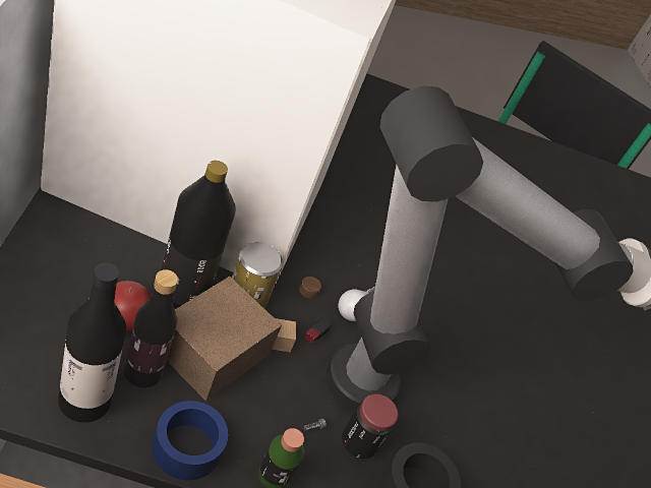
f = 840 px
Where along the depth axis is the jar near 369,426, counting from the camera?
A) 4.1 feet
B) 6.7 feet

A

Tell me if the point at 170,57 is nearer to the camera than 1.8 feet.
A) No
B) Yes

A

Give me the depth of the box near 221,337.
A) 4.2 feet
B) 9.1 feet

A

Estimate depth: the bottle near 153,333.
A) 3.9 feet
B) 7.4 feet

A

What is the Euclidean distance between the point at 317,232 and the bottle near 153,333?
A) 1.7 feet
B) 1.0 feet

A

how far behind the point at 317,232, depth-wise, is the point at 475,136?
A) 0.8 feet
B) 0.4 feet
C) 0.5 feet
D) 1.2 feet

D

